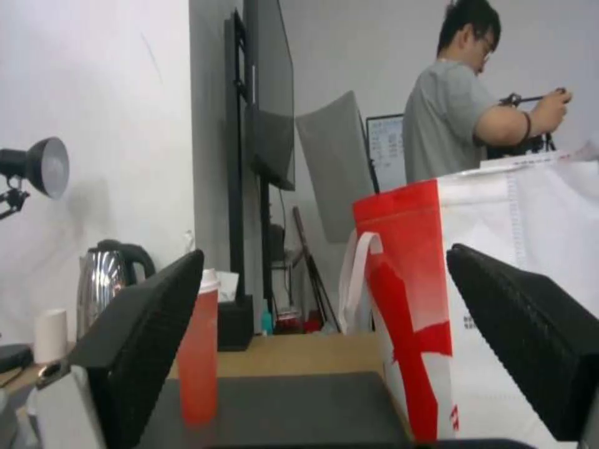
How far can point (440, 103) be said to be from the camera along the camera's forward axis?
45.50 inches

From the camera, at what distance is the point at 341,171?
6.093ft

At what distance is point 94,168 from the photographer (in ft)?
3.16

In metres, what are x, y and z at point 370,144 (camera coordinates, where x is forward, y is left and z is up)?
(2.732, -0.632, 0.544)

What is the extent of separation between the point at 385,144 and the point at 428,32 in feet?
3.45

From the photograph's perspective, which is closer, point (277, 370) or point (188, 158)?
point (277, 370)

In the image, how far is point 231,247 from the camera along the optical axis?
3.478 ft

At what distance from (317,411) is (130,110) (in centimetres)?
87.7

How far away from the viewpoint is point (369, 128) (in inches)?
107.25

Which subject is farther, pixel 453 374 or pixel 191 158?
pixel 191 158

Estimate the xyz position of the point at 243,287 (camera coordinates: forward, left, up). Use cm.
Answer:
(105.4, 20.2, -16.6)

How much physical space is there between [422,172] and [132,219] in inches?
41.80

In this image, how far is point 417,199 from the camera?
385 mm

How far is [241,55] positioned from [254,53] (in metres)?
0.25

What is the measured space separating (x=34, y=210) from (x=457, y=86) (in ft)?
4.89

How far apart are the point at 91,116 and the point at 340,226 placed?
1481mm

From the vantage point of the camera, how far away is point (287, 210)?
3.07m

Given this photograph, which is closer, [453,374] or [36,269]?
[453,374]

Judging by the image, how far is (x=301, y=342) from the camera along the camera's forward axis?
0.87 meters

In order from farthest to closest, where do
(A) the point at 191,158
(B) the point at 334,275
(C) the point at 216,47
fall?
(B) the point at 334,275, (C) the point at 216,47, (A) the point at 191,158

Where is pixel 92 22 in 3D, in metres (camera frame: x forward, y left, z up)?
(0.957, 0.668, 0.484)

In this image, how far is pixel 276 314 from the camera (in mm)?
1466

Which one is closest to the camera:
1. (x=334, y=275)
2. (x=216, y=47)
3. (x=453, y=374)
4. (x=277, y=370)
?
(x=453, y=374)
